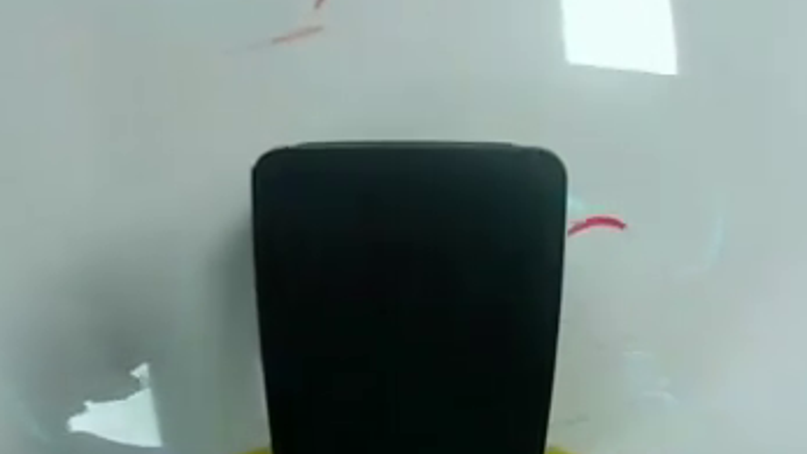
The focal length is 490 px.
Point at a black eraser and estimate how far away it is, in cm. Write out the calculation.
Location: (410, 387)
Edge pixels: (266, 398), (550, 398)
Size in the image = 550 - 266 = 284 px
Physical size ~ 4.9 cm
Depth = focal length * physical size / size in the image = 490 * 4.9 / 284 = 8.5 cm
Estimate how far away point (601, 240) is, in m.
0.108
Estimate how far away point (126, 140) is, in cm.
10.2
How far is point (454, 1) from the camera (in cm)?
10.0
